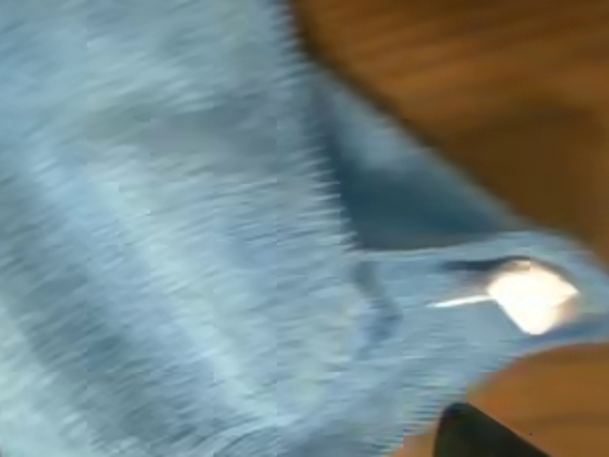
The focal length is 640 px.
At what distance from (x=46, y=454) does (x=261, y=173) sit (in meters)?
0.117

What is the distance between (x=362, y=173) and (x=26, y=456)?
14.1 centimetres

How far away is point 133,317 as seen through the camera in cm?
19.2

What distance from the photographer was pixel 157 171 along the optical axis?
0.590 feet

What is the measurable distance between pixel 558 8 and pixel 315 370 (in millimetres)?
120

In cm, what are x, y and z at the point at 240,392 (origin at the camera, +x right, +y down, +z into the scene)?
(-2.1, 5.1, 20.0)

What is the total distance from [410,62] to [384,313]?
0.235ft

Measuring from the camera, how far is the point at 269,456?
207 millimetres

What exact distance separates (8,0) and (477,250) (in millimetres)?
146

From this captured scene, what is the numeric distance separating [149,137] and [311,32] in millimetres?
53

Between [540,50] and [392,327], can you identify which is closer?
[540,50]

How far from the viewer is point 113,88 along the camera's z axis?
0.173m

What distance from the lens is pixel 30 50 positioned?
168mm

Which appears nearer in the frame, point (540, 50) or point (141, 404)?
point (540, 50)

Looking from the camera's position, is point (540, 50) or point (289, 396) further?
point (289, 396)

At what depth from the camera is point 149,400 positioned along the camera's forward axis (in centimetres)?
19.9

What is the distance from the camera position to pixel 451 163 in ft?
0.601

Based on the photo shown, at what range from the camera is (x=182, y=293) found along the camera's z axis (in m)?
0.191

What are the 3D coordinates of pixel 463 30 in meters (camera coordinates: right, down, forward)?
(0.040, -0.051, 0.173)

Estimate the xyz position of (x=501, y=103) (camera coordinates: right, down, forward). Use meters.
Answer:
(0.051, -0.033, 0.179)

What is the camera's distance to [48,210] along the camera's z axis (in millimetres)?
182
